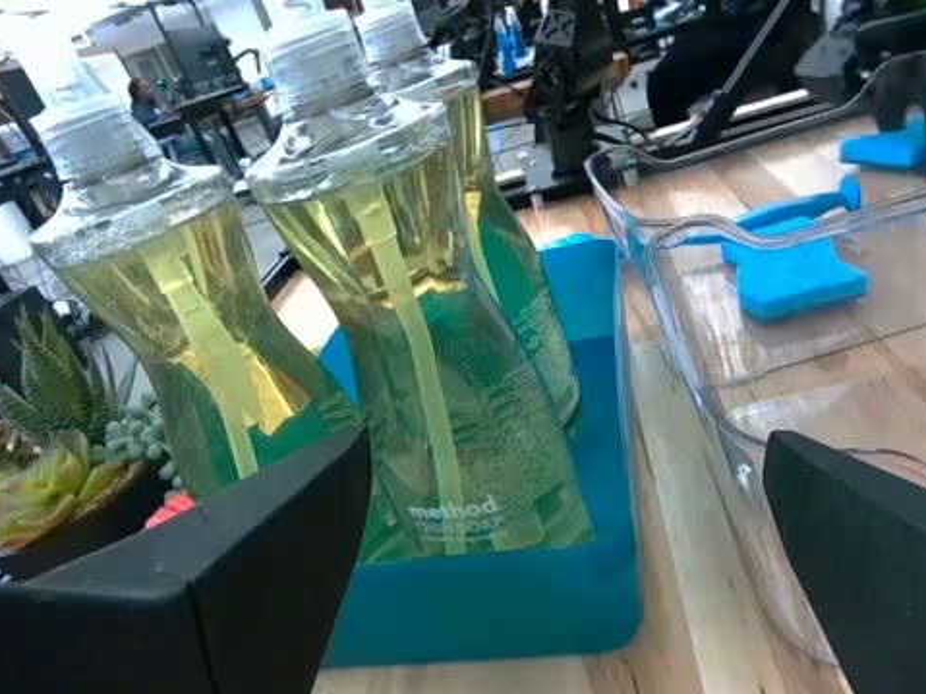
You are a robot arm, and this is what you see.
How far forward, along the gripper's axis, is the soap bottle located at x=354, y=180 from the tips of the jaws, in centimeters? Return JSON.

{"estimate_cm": 8}

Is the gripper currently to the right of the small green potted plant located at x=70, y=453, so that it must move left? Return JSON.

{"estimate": true}

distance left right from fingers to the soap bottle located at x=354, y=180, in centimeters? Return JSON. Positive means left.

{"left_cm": 6}

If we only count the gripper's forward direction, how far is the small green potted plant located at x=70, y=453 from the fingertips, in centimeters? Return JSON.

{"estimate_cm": 20}

